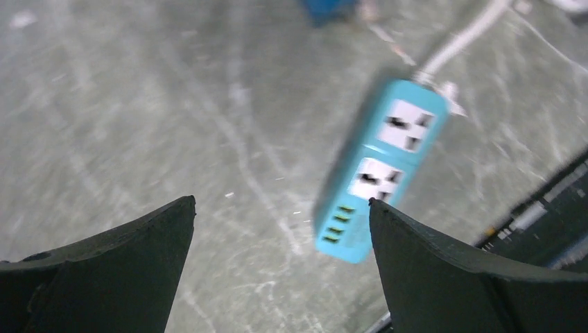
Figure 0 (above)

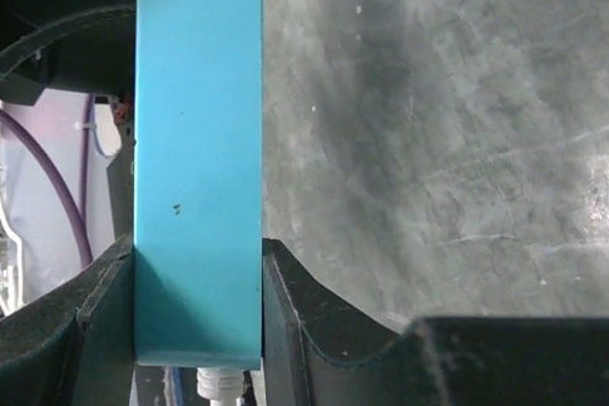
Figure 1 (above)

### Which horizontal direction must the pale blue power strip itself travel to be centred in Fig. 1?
Right

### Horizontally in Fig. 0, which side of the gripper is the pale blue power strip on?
Right

